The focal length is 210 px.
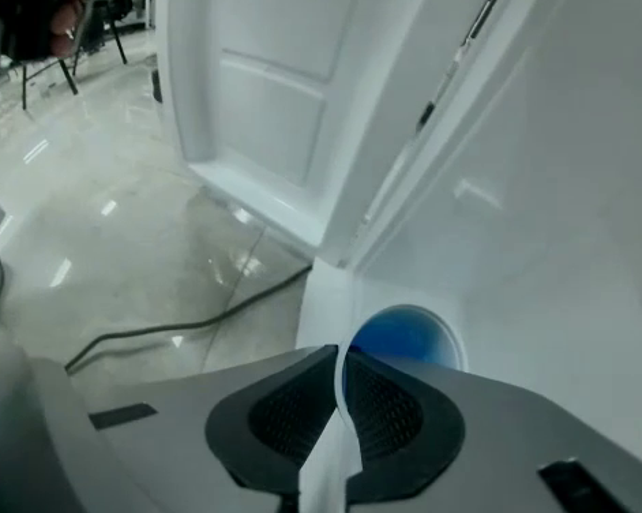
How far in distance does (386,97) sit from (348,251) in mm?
159

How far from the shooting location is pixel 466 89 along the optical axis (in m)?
0.066

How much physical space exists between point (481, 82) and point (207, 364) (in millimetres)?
354

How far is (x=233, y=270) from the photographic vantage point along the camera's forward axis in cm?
28.9

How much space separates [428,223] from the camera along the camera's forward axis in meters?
0.140

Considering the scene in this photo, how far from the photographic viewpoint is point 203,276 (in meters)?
0.279

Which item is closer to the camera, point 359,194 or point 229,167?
point 359,194

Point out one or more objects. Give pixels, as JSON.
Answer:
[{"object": "cabinet", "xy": [569, 167]}]

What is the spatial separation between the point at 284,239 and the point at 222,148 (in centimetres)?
15.9

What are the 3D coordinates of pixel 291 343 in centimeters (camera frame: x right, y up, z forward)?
(-4.0, -11.2, 26.0)

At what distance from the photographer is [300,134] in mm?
183

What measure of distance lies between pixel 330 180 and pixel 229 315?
0.212m

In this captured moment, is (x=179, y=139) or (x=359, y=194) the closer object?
(x=359, y=194)

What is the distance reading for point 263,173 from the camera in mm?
252

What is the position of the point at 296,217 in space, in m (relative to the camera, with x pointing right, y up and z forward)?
(-0.032, 0.049, 0.260)

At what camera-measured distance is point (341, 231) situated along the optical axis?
0.209 m

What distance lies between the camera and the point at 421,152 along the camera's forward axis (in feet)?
0.350

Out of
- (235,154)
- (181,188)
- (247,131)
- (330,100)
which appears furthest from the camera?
(181,188)
